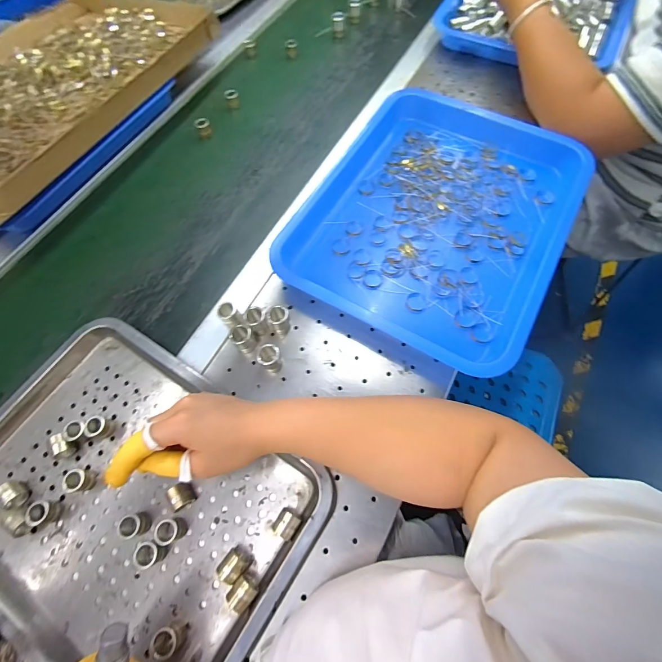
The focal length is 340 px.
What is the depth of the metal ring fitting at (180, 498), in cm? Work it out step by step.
Opposite edges: (169, 502), (194, 487)
Actual size ≈ 2.8 cm
Size in the image = √((194 − 169)² + (502 − 487)²) = 29 px
Depth = focal length × actual size ÷ size in the image = 340 × 2.8 ÷ 29 = 32.8 cm
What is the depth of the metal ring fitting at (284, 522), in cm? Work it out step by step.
Opposite edges: (295, 511), (277, 536)
Actual size ≈ 2.8 cm
Size in the image = √((295 − 277)² + (536 − 511)²) = 31 px
Depth = focal length × actual size ÷ size in the image = 340 × 2.8 ÷ 31 = 30.7 cm
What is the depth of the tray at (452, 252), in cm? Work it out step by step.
Opposite edges: (278, 233), (522, 354)
Actual size ≈ 35.5 cm
Size in the image = √((522 − 278)² + (354 − 233)²) = 272 px
Depth = focal length × actual size ÷ size in the image = 340 × 35.5 ÷ 272 = 44.4 cm
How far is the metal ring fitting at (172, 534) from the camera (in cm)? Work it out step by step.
Opposite edges: (154, 530), (186, 530)
Actual size ≈ 3.0 cm
Size in the image = 186 − 154 = 32 px
Depth = focal length × actual size ÷ size in the image = 340 × 3.0 ÷ 32 = 31.9 cm
